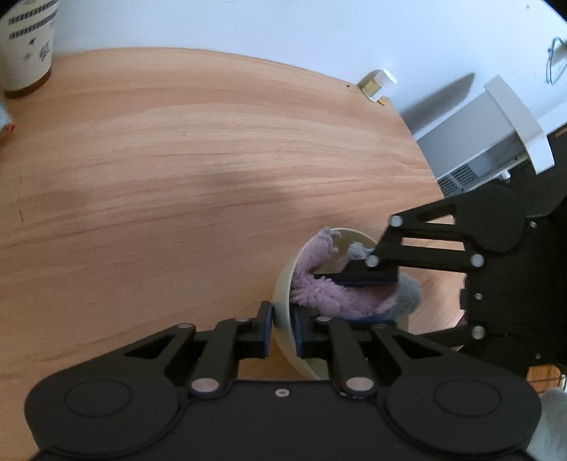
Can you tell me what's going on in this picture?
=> Black robot grippers are at a pale bowl holding a fuzzy pink and grey item on a light wooden table, with part of a patterned cup in the corner.
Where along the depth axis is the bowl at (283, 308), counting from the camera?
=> approximately 128 mm
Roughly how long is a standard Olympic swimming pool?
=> 50 metres.
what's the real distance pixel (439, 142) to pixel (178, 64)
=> approximately 613 mm
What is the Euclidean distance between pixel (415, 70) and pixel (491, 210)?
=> approximately 496 mm
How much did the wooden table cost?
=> I can't tell from the photo.
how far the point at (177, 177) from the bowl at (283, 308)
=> approximately 140 mm
